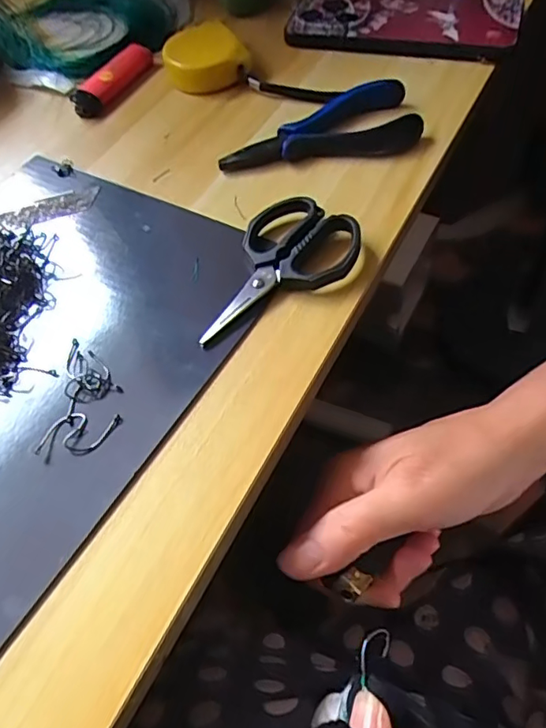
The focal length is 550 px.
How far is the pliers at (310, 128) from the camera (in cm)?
34.2
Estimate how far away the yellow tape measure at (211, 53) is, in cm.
38.7
